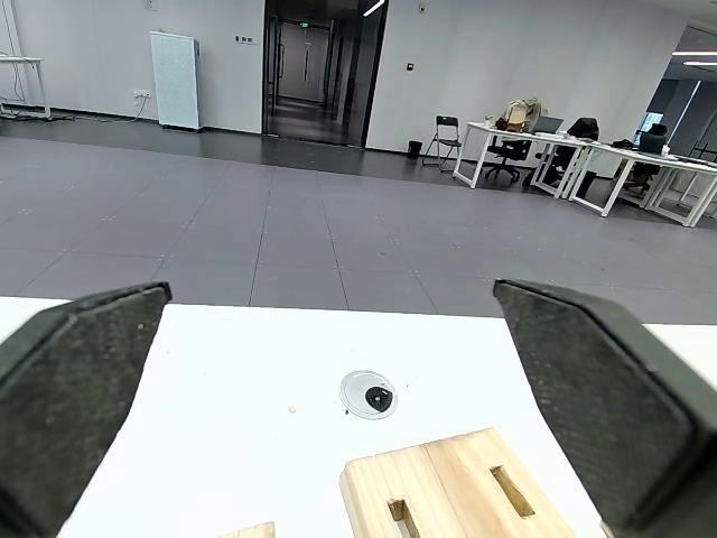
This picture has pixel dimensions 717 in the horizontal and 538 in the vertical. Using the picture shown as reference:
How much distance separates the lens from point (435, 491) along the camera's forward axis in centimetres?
21.2

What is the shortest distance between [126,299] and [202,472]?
0.742 feet

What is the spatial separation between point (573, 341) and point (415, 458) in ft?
0.633

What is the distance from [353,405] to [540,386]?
0.257 m

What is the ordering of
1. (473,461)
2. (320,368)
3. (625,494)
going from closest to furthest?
(625,494)
(473,461)
(320,368)

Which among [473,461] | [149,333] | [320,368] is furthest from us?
[320,368]

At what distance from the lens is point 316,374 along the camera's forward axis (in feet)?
1.124

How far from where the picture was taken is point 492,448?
0.244m

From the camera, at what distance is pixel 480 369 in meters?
0.389

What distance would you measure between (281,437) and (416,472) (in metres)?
0.117

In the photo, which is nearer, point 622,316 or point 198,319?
point 622,316

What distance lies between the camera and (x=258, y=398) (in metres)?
0.308

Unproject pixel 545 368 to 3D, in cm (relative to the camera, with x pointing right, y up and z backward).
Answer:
(4.5, -2.1, -7.8)

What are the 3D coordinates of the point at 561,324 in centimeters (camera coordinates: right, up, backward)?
(4.5, -1.0, -7.2)

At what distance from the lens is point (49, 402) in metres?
0.060

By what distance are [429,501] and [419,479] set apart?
1.4cm

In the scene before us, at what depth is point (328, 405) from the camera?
1.032 ft

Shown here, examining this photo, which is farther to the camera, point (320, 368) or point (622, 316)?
point (320, 368)

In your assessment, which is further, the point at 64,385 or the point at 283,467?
the point at 283,467

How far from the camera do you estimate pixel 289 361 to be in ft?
1.149

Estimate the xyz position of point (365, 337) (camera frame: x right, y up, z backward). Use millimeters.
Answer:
(18, -70, -399)

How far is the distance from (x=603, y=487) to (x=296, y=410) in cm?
27.2

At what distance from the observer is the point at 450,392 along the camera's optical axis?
353mm
